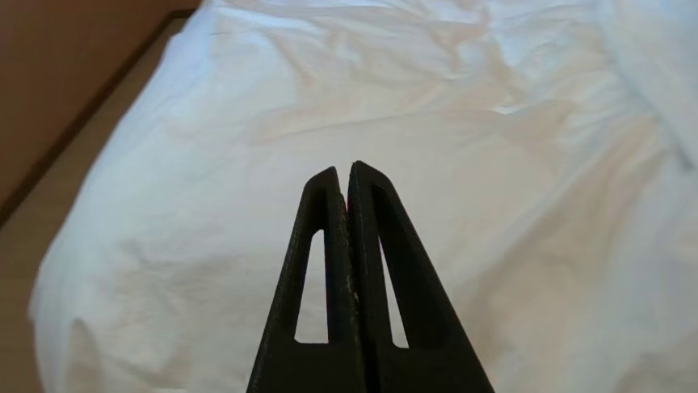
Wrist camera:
the surface at (x=174, y=187) camera distance:
39.3 cm
nearer item, the surface at (x=26, y=166) vs the surface at (x=697, y=126):
the surface at (x=697, y=126)
the surface at (x=26, y=166) ↔ the surface at (x=697, y=126) distance:
160.8 cm
